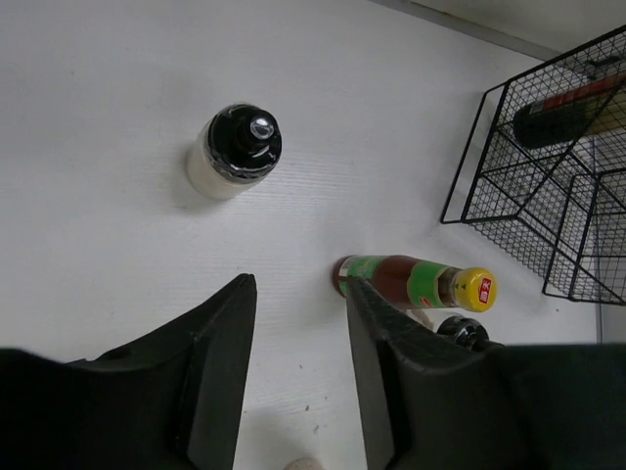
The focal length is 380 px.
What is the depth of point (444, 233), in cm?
51.8
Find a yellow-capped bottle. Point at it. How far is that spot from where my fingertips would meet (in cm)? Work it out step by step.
Where the fingertips would meet: at (300, 282), depth: about 14.9 cm
Yellow-capped bottle: at (412, 283), depth: about 32.4 cm
Forward = object depth - fingertip depth = 32.4 - 14.9 = 17.5 cm
Right of the fingertips: about 8.7 cm
Down from the fingertips: about 2.0 cm
Distance = sqrt(forward^2 + right^2 + down^2) = sqrt(17.5^2 + 8.7^2 + 2.0^2) = 19.6 cm
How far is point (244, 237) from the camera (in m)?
0.395
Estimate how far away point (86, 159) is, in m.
0.334
